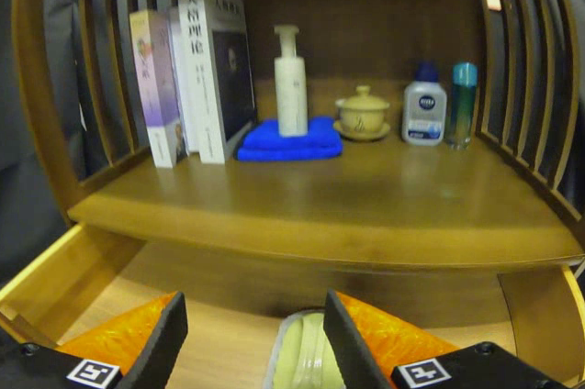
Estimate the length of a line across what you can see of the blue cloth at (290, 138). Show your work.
Physical size ≈ 12.7 cm
Edge pixels: (242, 142), (339, 136)
Size in pixels = √((339 − 242)² + (142 − 136)²) = 97 px
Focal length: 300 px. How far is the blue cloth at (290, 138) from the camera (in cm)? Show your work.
Distance = focal length × physical size ÷ size in pixels = 300 × 12.7 ÷ 97 = 39.3 cm
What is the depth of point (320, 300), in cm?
30.4
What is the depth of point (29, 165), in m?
0.71
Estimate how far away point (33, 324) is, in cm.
21.2
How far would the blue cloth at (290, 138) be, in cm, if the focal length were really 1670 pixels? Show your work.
Distance = focal length × physical size ÷ size in pixels = 1670 × 12.7 ÷ 97 = 218.6 cm
